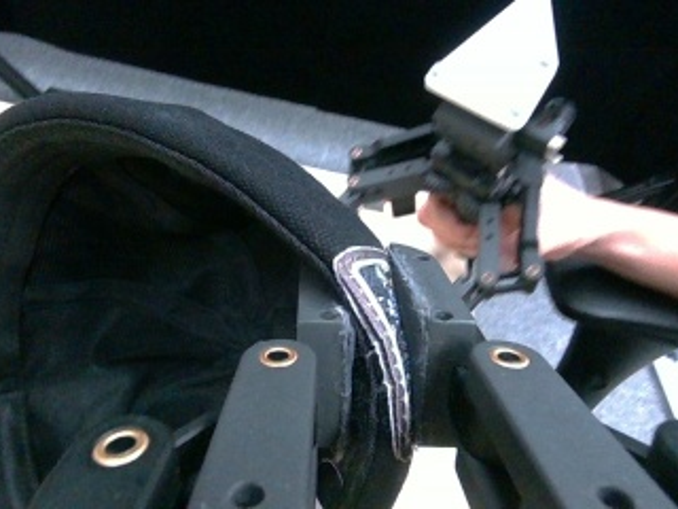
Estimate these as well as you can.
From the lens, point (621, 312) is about 0.377 m away.
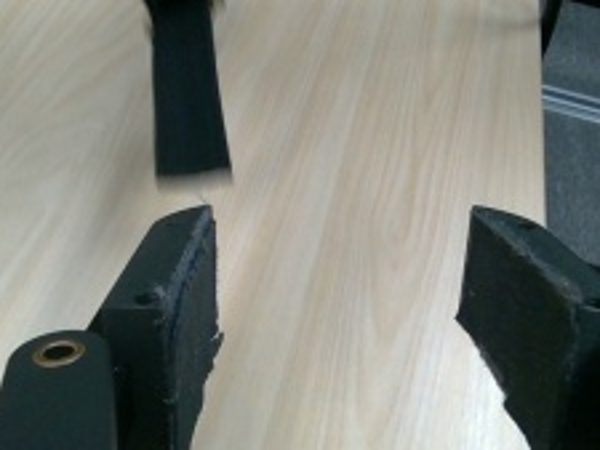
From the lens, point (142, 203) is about 0.270 m away.
